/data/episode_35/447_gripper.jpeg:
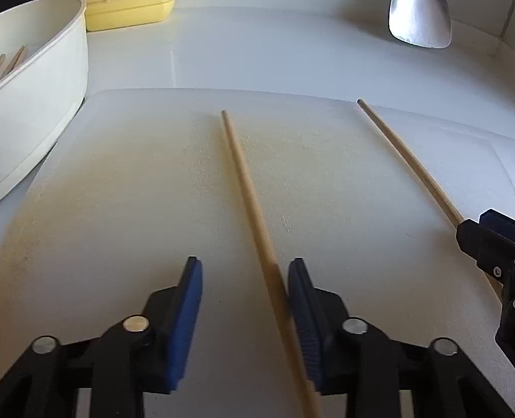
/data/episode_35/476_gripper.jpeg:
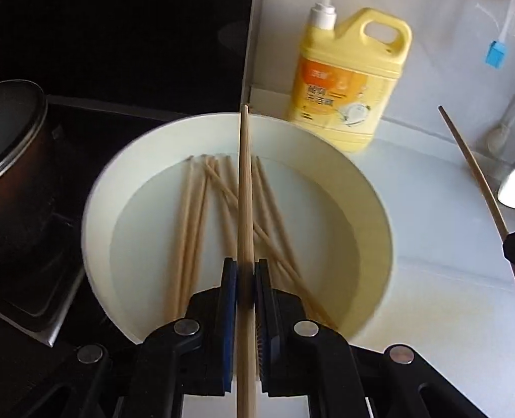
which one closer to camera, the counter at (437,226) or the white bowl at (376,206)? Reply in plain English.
Comparing the counter at (437,226) and the white bowl at (376,206), the smaller distance from the camera belongs to the white bowl.
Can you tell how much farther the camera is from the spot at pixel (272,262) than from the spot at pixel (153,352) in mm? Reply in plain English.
Seen from the camera, the spot at pixel (272,262) lies further off than the spot at pixel (153,352) by about 236mm.
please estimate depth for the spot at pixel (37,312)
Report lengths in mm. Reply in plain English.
Relative to the camera, the spot at pixel (37,312) sits at a depth of 248mm.
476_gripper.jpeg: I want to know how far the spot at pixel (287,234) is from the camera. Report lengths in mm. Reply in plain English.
The spot at pixel (287,234) appears at a camera distance of 323mm.
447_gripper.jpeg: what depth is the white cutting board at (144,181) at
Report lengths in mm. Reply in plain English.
The picture puts the white cutting board at (144,181) at a depth of 160mm.
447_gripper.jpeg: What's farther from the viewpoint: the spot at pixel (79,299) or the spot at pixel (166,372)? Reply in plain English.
As for the spot at pixel (79,299) and the spot at pixel (166,372), the farther away is the spot at pixel (79,299).
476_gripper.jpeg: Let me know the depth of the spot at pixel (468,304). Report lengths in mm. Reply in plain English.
Measured from the camera, the spot at pixel (468,304) is 307mm away.
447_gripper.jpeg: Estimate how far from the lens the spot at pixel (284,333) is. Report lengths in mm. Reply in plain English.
As far as I can tell, the spot at pixel (284,333) is 118mm from the camera.
